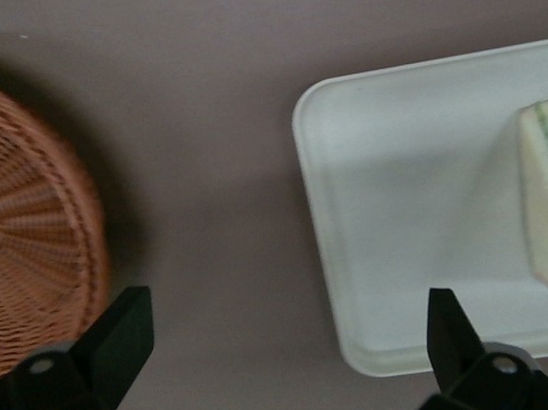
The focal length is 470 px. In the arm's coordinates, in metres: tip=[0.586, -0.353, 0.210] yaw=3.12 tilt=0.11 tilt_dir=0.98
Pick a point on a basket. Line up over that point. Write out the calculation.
Basket: pixel (23, 257)
Going straight down, the gripper lands at: (326, 144)
Gap right in the picture ≈ -0.252 m
Gap up in the picture ≈ -0.094 m
Picture right, in the arm's axes = (cos(yaw), sin(yaw)) = (cos(3.12), sin(3.12)) = (-1.000, 0.022)
Picture up, in the arm's axes = (-sin(yaw), cos(yaw)) = (-0.022, -1.000)
Move = gap right * picture right + gap up * picture up = -0.252 * (-1.000, 0.022) + (-0.094) * (-0.022, -1.000) = (0.254, 0.088) m
Target = tip + move = (0.586, -0.353) + (0.254, 0.088) = (0.840, -0.265) m
Distance to move = sqrt(0.254^2 + 0.088^2) = 0.269 m
Lined up before the move (within 0.02 m)? 0.269 >= 0.02, so no
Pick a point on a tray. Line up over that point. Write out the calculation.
Tray: pixel (407, 148)
Going straight down, the gripper lands at: (326, 144)
Gap right in the picture ≈ 0.062 m
Gap up in the picture ≈ -0.003 m
Picture right, in the arm's axes = (cos(yaw), sin(yaw)) = (cos(3.12), sin(3.12)) = (-1.000, 0.022)
Picture up, in the arm's axes = (-sin(yaw), cos(yaw)) = (-0.022, -1.000)
Move = gap right * picture right + gap up * picture up = 0.062 * (-1.000, 0.022) + (-0.003) * (-0.022, -1.000) = (-0.062, 0.004) m
Target = tip + move = (0.586, -0.353) + (-0.062, 0.004) = (0.524, -0.349) m
Distance to move = sqrt((-0.062)^2 + 0.004^2) = 0.062 m
Lined up before the move (within 0.02 m)? 0.062 >= 0.02, so no
